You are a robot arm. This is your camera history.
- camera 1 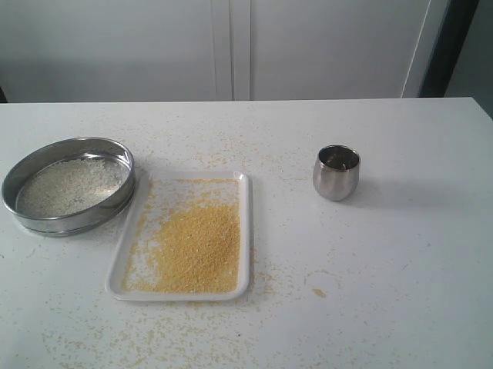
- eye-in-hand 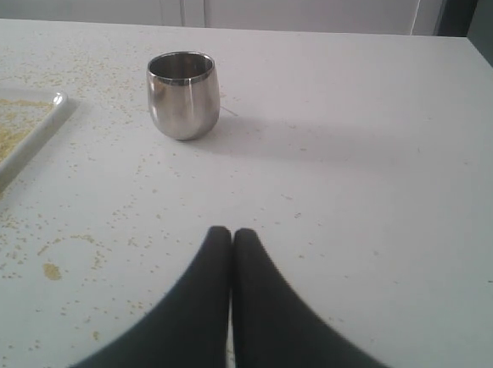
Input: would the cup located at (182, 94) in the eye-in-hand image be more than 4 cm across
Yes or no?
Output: Yes
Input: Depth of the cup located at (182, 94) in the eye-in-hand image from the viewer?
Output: 41.6 cm
